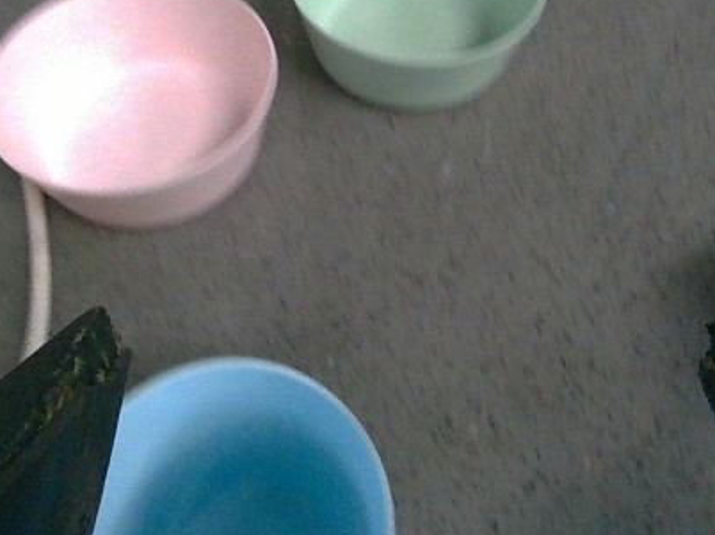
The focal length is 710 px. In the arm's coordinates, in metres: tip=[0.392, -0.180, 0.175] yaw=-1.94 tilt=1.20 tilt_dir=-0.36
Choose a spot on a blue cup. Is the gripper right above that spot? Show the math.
Blue cup: at (253, 505)
Where the gripper would land: (371, 483)
Error right in the image ≈ -0.034 m
Error up in the image ≈ 0.009 m, after correcting for the viewing angle (in raw pixels, the point is below the landing spot)
Image right, in the arm's axes = (cos(yaw), sin(yaw)) = (cos(-1.94), sin(-1.94)) = (-0.361, -0.933)
Image up, in the arm's axes = (-sin(yaw), cos(yaw)) = (0.933, -0.361)
Move = error right × image right + error up × image up = -0.034 × (-0.361, -0.933) + 0.009 × (0.933, -0.361) = (0.021, 0.028) m
New position = tip + move = (0.392, -0.180) + (0.021, 0.028) = (0.413, -0.152) m
Length of the move = √(0.021² + 0.028²) = 0.035 m
Lined up (within 0.02 m)? 0.035 ≥ 0.02, so no
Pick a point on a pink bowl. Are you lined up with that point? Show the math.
Pink bowl: at (127, 95)
Where the gripper would land: (371, 483)
Error right in the image ≈ -0.110 m
Error up in the image ≈ 0.193 m
Image right, in the arm's axes = (cos(yaw), sin(yaw)) = (cos(-1.94), sin(-1.94)) = (-0.361, -0.933)
Image up, in the arm's axes = (-sin(yaw), cos(yaw)) = (0.933, -0.361)
Move = error right × image right + error up × image up = -0.110 × (-0.361, -0.933) + 0.193 × (0.933, -0.361) = (0.220, 0.033) m
New position = tip + move = (0.392, -0.180) + (0.220, 0.033) = (0.612, -0.147) m
Length of the move = √(0.220² + 0.033²) = 0.222 m
Lined up (within 0.02 m)? 0.222 ≥ 0.02, so no
